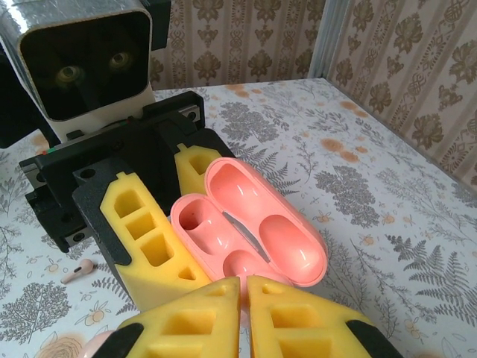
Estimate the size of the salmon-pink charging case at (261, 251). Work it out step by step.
Physical size ~ 5.2 cm
Endpoints: (202, 194), (296, 285)
Size in the image = sqrt((296 - 202)**2 + (285 - 194)**2) = 131 px
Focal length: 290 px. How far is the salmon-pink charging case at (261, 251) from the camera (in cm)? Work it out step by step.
Depth = focal length * physical size / size in the image = 290 * 5.2 / 131 = 11.5 cm
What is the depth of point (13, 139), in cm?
20.6
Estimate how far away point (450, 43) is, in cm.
50.0
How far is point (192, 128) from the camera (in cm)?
14.6
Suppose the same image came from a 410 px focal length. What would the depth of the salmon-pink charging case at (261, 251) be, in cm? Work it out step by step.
Depth = focal length * physical size / size in the image = 410 * 5.2 / 131 = 16.3 cm
